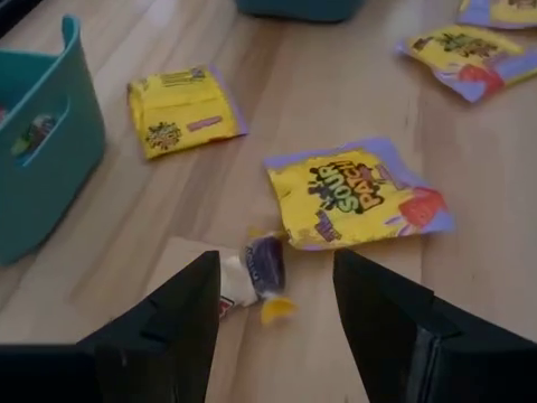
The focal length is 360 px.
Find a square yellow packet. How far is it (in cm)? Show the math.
Position in the image: (184, 110)
Opposite edges: (133, 121), (229, 96)
Size in the image = √((229 - 133)² + (121 - 96)²) = 99 px
Real size ≈ 7.1 cm
Distance = focal length · real size / size in the image = 360 · 7.1 / 99 = 25.8 cm
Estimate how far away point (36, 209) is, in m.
0.192
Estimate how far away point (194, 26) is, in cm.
33.1
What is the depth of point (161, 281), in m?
0.192
